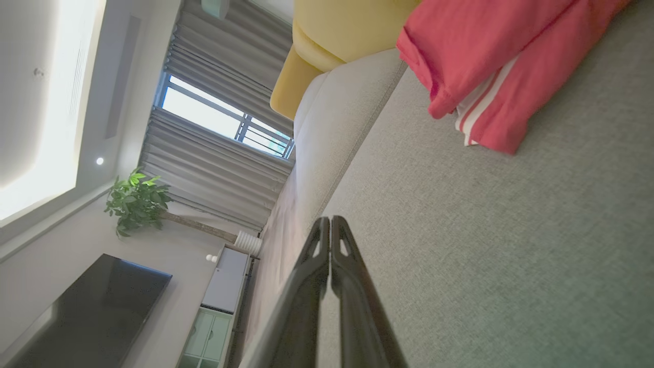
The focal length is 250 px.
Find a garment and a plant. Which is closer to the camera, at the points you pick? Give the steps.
Garment: at (490, 56), depth: about 15.6 cm
Plant: at (135, 201), depth: about 289.6 cm
Compare the depths: 15.6 < 289.6
Closer: garment
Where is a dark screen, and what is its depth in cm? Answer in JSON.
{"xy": [87, 312], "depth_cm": 200.1}
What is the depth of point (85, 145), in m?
2.761
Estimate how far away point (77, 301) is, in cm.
202.9
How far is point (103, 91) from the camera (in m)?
2.681
